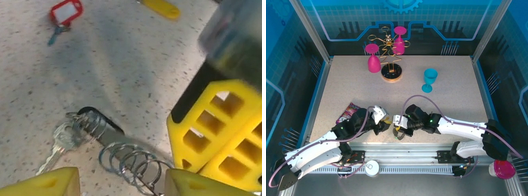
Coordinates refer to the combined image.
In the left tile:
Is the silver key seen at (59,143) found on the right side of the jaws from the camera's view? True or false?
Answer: false
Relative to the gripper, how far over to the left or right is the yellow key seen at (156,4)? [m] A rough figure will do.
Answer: right by 0.04 m
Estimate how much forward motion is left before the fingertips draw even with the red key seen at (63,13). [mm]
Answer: 243 mm
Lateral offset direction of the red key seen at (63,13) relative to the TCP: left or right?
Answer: left
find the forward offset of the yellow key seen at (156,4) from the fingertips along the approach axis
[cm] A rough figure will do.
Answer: 29 cm
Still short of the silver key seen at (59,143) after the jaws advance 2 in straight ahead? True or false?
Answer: true
